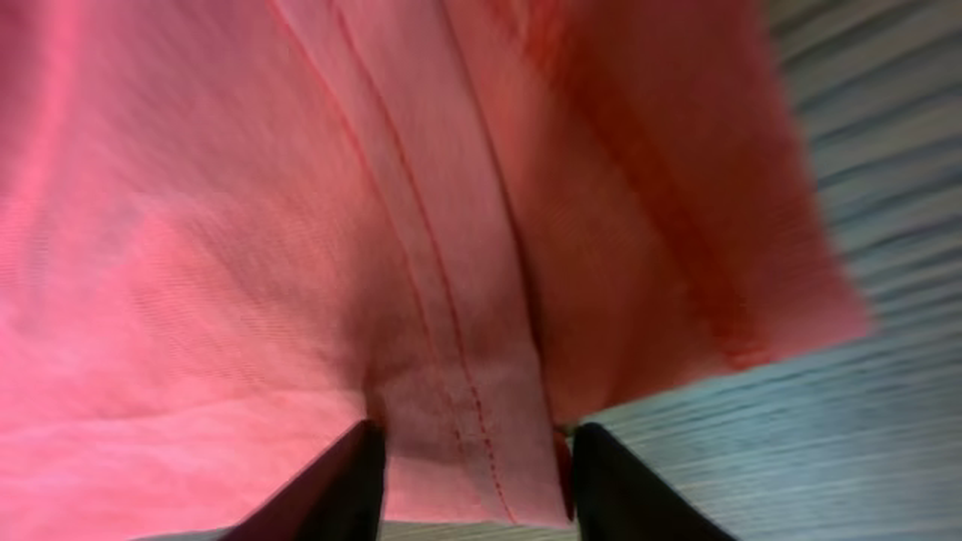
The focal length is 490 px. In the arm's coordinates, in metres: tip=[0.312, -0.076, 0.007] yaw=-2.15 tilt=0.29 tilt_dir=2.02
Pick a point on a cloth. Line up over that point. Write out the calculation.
Cloth: pixel (432, 215)
Spot straight below the gripper: (477, 439)
Gap right in the picture ≈ -0.009 m
Gap up in the picture ≈ 0.044 m
Picture right, in the arm's axes = (cos(yaw), sin(yaw)) = (cos(-2.15), sin(-2.15)) = (-0.547, -0.837)
Picture up, in the arm's axes = (-sin(yaw), cos(yaw)) = (0.837, -0.547)
Move = gap right × picture right + gap up × picture up = -0.009 × (-0.547, -0.837) + 0.044 × (0.837, -0.547) = (0.042, -0.017) m
New position = tip + move = (0.312, -0.076) + (0.042, -0.017) = (0.354, -0.093) m
Length of the move = √(0.042² + (-0.017)²) = 0.045 m
Lined up to begin with (within 0.02 m)? 0.045 ≥ 0.02, so no
